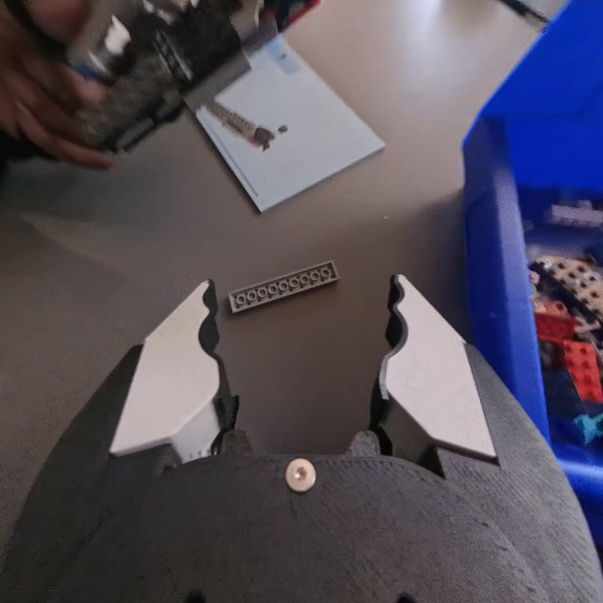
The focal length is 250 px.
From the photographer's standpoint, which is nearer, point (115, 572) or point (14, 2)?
point (115, 572)

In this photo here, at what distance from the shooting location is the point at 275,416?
6.35 inches

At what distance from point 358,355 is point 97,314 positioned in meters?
0.194

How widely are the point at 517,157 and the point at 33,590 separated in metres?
0.285

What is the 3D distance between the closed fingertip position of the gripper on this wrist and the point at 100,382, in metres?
0.156

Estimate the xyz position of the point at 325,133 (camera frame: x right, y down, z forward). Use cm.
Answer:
(2.2, -15.3, 23.1)

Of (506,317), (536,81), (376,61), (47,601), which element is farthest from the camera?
(376,61)

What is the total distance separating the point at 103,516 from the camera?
0.156ft

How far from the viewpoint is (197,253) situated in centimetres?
20.2

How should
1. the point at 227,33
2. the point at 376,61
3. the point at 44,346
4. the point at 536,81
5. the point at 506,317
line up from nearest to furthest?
1. the point at 227,33
2. the point at 506,317
3. the point at 536,81
4. the point at 44,346
5. the point at 376,61

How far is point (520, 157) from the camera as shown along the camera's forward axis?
0.181m

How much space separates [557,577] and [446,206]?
0.212m

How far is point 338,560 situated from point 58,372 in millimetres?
224

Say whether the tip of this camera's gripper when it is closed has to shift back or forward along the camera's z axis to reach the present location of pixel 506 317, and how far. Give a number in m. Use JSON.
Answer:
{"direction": "back", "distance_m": 0.032}

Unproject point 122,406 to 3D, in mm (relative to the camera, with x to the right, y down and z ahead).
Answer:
(-47, 28, 66)

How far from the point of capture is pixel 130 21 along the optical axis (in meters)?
0.124

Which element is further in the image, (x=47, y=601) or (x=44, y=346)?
(x=44, y=346)

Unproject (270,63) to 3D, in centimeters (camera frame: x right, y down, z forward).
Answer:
(-3.3, -24.9, 26.5)

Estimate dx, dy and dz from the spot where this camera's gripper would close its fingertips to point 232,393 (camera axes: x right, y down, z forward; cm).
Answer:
(-4.4, 7.6, 1.4)

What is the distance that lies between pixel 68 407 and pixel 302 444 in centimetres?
15.8

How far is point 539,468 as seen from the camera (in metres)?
0.057

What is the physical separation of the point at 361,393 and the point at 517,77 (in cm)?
20.7

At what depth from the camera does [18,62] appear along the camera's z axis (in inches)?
5.89

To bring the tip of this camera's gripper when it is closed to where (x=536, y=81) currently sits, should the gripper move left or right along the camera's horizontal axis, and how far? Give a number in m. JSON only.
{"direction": "right", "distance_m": 0.136}

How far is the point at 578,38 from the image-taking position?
0.127m

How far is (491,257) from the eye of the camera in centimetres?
13.5

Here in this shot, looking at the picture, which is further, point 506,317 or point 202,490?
point 506,317
